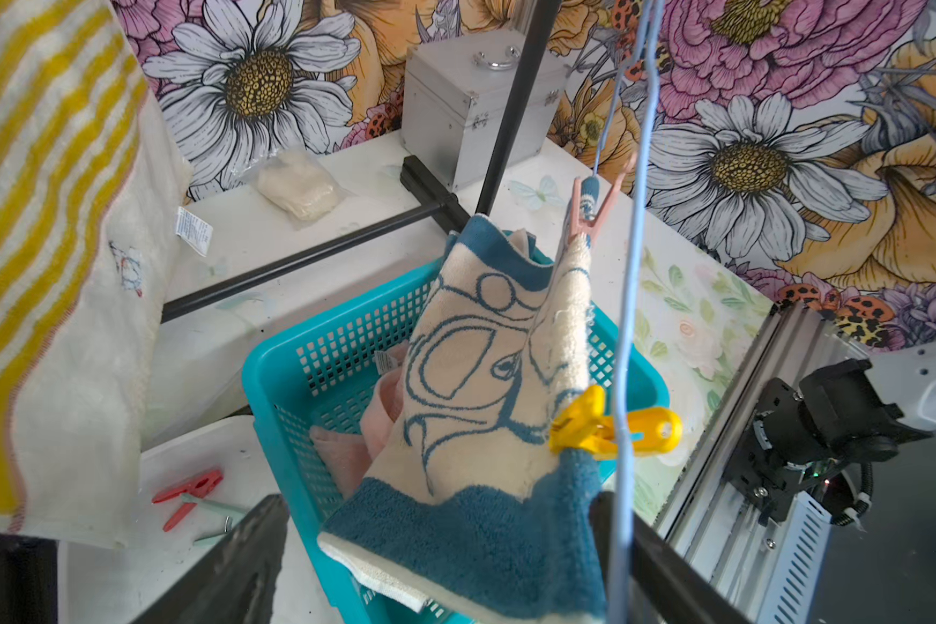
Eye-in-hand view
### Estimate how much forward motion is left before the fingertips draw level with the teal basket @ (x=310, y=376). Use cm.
24.7

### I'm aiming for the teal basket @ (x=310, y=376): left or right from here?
left

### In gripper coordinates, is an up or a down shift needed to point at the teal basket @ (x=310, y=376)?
down

